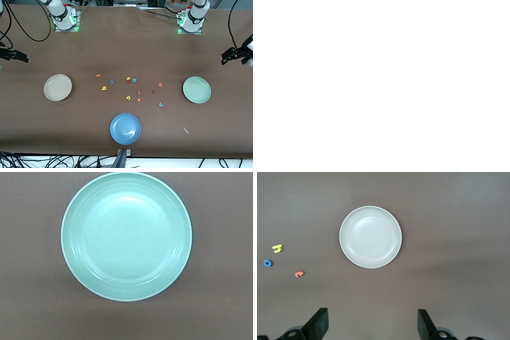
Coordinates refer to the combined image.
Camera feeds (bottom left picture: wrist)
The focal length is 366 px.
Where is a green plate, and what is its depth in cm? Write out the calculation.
Position in the image: (126, 236)
Endpoints: (60, 236), (192, 236)
Size in pixels = 192 - 60 = 132 px
Real size ≈ 19.8 cm
Distance = focal length · real size / size in pixels = 366 · 19.8 / 132 = 54.9 cm
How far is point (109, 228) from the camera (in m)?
0.564
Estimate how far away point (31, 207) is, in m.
0.569
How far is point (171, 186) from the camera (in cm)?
56.9
